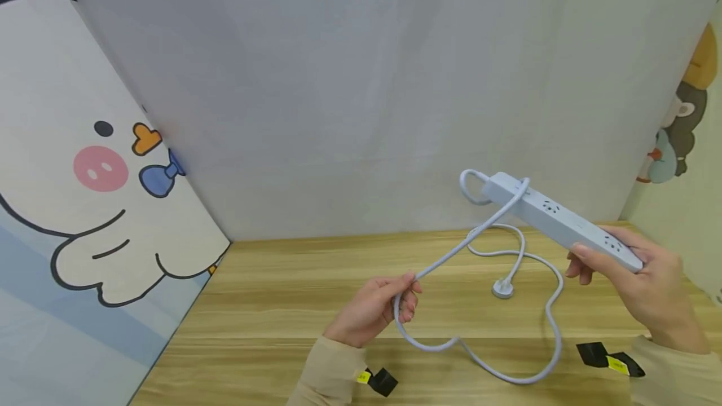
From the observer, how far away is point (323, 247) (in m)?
0.723

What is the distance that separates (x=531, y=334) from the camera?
19.35 inches

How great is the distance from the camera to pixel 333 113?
601 millimetres

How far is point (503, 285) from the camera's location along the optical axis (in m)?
0.554

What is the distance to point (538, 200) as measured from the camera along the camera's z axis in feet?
1.093

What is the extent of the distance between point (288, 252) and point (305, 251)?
4.5cm

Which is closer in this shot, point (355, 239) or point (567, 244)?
point (567, 244)

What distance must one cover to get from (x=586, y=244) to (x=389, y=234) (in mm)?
449

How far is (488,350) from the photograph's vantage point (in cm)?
47.7

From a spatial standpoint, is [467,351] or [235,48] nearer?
[467,351]

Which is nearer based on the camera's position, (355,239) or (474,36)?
(474,36)

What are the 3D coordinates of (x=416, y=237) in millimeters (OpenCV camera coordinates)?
(123, 90, 694)

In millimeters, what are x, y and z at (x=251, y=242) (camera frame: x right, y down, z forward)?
(-308, 116, 776)

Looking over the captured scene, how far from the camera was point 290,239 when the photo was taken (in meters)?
0.757

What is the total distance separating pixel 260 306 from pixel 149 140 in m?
0.444

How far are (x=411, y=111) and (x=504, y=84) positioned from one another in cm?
17.8

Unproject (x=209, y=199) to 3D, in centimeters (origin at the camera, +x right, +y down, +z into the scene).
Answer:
(-39.4, -1.2, 72.2)

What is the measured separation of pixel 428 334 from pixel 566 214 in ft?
1.076

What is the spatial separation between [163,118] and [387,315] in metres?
0.657

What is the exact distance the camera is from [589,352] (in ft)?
1.109

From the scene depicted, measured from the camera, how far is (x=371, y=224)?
703mm

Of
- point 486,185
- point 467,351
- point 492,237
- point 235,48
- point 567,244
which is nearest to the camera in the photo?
point 567,244

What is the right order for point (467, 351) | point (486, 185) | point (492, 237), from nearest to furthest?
1. point (486, 185)
2. point (467, 351)
3. point (492, 237)
